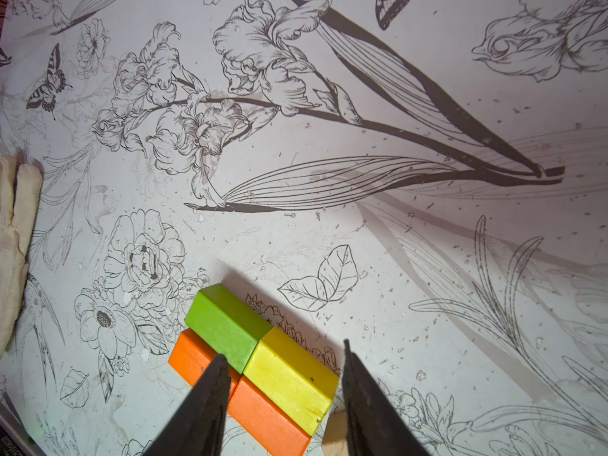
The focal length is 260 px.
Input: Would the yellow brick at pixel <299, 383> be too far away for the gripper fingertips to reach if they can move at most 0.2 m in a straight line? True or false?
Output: false
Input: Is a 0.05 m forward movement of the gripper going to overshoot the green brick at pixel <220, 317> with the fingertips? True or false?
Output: false
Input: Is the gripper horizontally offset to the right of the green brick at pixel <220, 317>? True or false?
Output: true
